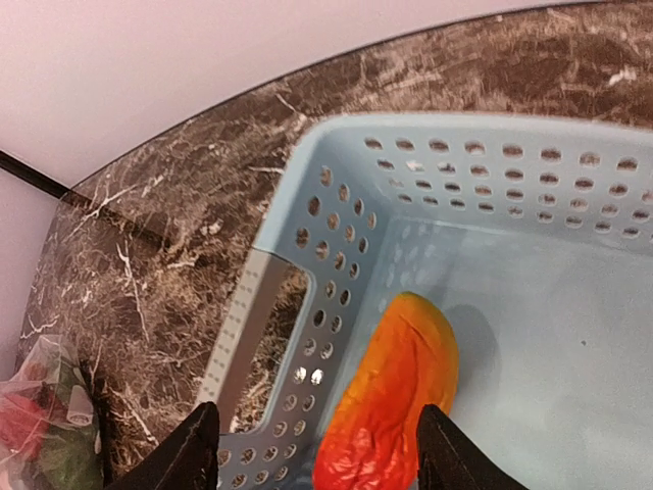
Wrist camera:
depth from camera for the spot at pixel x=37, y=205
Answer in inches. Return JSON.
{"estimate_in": 26.7}
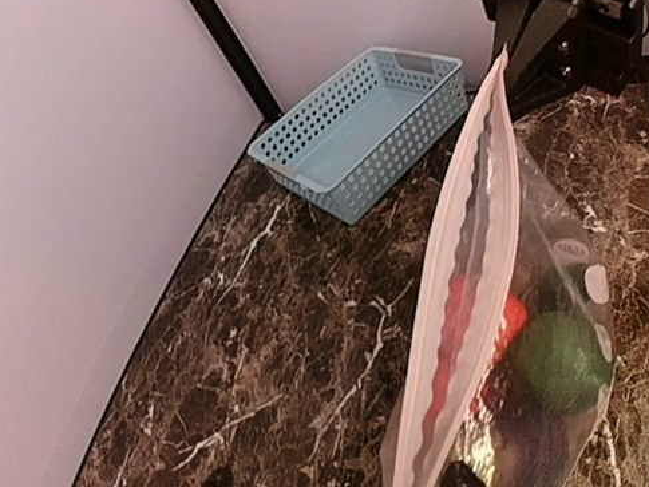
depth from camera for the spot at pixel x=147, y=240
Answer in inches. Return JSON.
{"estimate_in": 27.5}
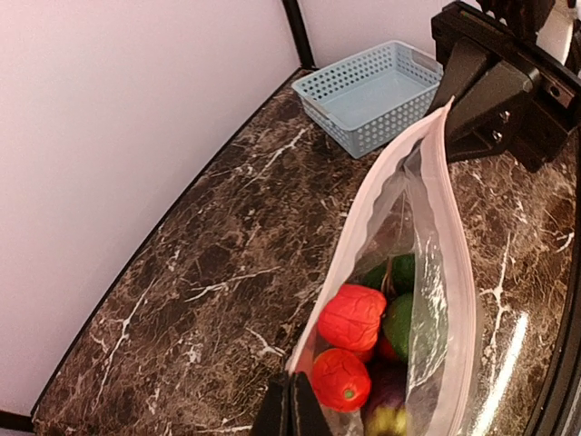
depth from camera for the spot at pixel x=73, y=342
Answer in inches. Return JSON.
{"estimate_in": 20.2}
